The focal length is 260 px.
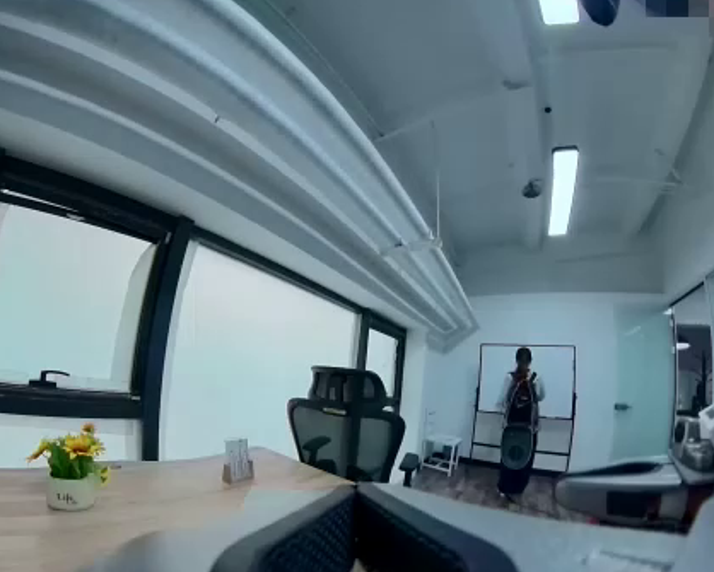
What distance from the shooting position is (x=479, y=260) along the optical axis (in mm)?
3582

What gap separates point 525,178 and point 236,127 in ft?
8.539

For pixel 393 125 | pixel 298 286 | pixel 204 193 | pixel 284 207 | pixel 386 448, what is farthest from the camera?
pixel 393 125

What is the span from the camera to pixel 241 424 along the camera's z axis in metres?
1.232

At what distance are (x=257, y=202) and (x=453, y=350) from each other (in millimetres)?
3042

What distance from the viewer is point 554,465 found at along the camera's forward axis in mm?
2143

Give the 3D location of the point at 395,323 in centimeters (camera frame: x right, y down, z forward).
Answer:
(42.1, 40.1, 277.3)

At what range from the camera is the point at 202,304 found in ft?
3.960

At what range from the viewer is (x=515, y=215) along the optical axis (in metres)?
2.903

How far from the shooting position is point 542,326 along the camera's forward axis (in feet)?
9.286

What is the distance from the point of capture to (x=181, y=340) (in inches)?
42.58

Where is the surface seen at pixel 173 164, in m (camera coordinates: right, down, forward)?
(-0.696, -0.511, 0.879)

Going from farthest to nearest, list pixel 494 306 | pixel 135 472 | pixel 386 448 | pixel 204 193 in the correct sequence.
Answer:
pixel 494 306 > pixel 204 193 > pixel 386 448 > pixel 135 472

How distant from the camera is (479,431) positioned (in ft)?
8.895

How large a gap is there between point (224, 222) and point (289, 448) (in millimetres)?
1439

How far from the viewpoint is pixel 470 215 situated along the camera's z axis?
121.73 inches

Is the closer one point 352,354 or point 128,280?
point 128,280

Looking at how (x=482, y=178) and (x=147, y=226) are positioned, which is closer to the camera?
(x=147, y=226)

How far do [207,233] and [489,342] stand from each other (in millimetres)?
3269

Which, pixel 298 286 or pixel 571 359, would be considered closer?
pixel 298 286

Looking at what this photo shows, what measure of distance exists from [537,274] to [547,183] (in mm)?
1431

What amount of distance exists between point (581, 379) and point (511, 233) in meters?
2.017

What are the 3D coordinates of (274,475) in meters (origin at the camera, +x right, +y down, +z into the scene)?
(-0.290, 0.641, 0.700)
